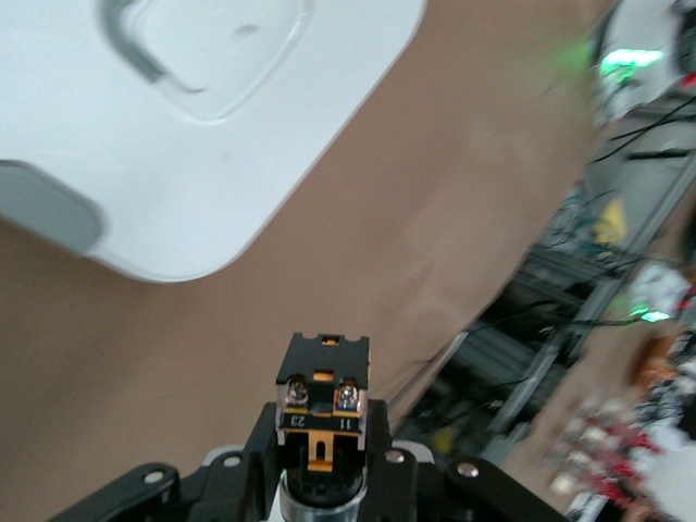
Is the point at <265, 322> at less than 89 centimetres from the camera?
yes
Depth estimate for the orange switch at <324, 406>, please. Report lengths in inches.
4.9 inches.
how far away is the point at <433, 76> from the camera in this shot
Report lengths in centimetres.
I'd say 56.0 centimetres.
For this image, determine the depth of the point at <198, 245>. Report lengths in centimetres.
Its depth is about 29.7 centimetres.
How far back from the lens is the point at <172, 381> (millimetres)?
It's about 495 millimetres away.
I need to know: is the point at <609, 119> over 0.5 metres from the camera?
yes
